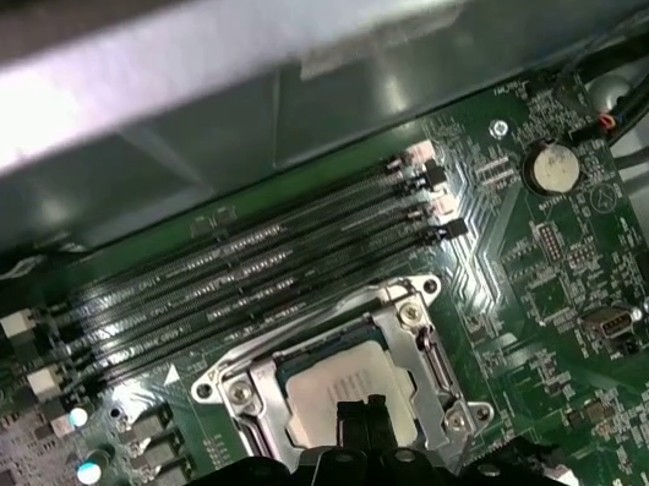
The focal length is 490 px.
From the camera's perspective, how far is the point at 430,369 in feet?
0.61

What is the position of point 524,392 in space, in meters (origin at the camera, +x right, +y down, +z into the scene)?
(0.082, 0.061, 0.197)

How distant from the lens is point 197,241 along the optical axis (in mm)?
180

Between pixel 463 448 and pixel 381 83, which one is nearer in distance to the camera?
pixel 381 83

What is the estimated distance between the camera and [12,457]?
6.85 inches

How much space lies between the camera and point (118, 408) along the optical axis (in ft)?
0.58

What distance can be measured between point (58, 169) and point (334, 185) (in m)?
0.11

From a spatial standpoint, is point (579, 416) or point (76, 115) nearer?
point (76, 115)

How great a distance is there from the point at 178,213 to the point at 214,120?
0.322ft

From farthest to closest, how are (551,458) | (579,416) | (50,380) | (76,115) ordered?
1. (579,416)
2. (551,458)
3. (50,380)
4. (76,115)

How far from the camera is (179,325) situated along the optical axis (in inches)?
7.07

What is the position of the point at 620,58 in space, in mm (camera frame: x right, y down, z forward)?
(137, -85, 217)

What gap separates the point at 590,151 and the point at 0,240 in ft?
0.69

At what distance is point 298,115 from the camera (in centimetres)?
11.1

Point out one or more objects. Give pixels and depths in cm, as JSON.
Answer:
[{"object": "cpu cover", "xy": [408, 354], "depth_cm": 18.4}, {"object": "coin battery", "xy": [547, 168], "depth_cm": 19.1}]

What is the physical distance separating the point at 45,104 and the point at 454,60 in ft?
0.36

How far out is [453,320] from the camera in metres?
0.19

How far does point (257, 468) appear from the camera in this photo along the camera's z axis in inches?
4.04
